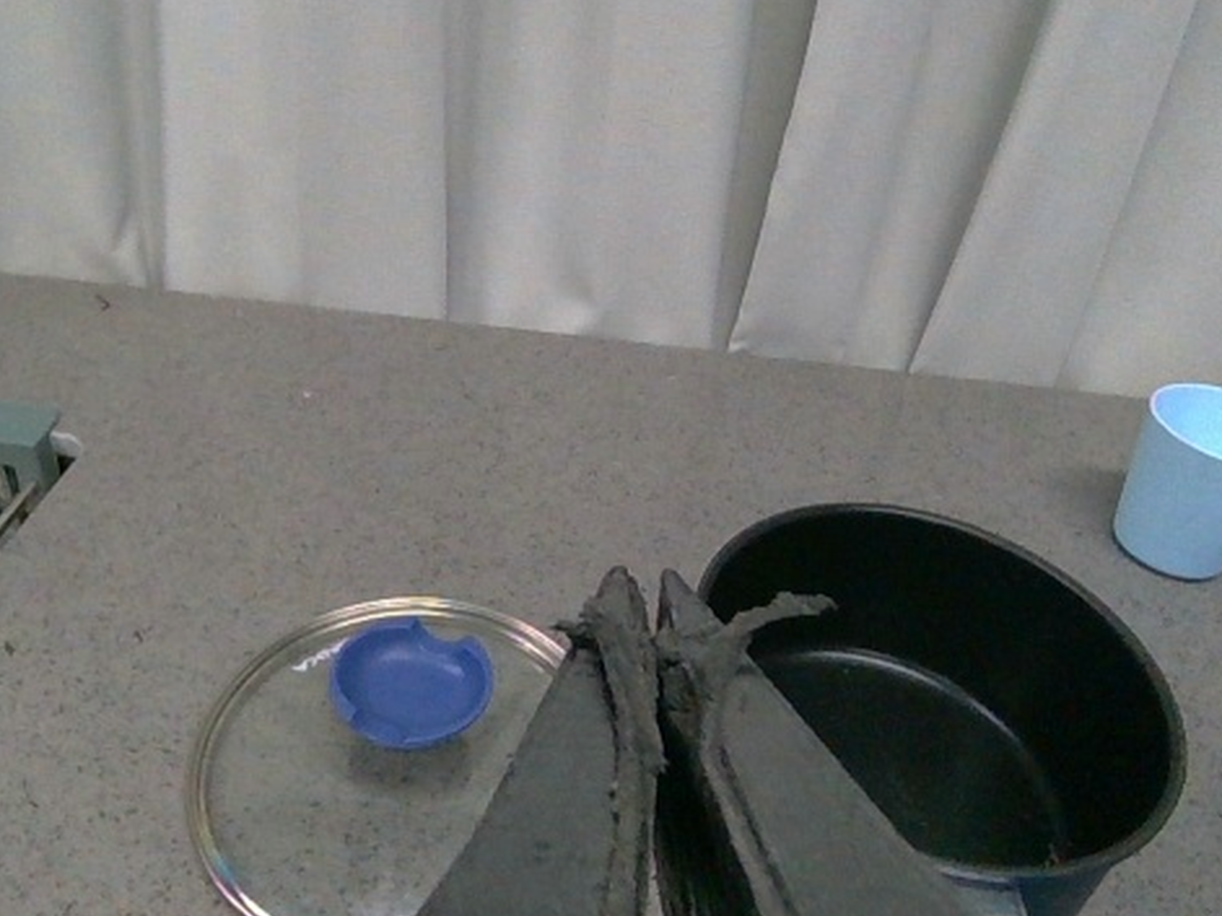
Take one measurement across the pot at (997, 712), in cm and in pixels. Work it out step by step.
Actual span: about 16.6 cm
Edge pixels: (794, 512), (1136, 853)
Span in pixels = sqrt((1136 - 794)^2 + (853 - 512)^2) = 483 px
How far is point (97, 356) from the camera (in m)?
0.660
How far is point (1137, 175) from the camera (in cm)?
62.8
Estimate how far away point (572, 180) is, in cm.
66.3
